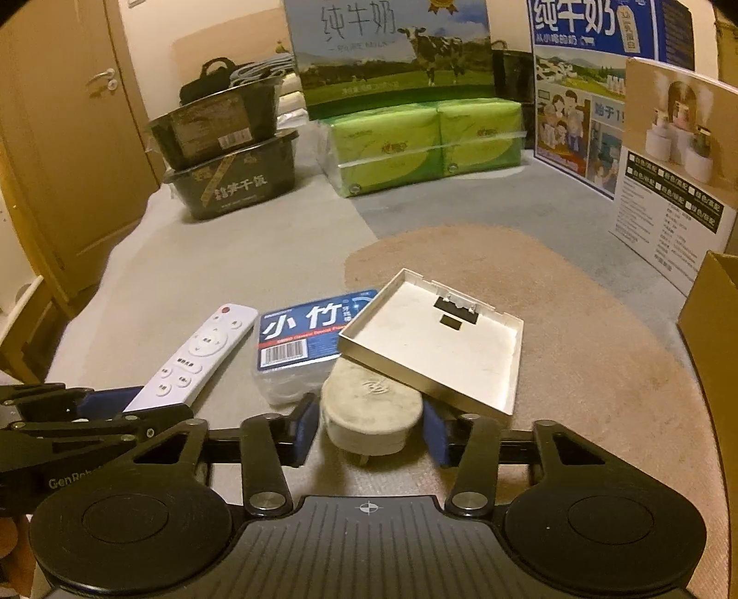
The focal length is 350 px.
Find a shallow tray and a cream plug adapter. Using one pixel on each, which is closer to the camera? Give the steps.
Shallow tray: pixel (438, 346), depth ~ 17.5 cm
Cream plug adapter: pixel (371, 415), depth ~ 13.9 cm
Compare the depths: 13.9 < 17.5
Closer: cream plug adapter
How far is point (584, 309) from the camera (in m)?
0.21
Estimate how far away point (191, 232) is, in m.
0.42
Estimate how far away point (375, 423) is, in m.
0.14
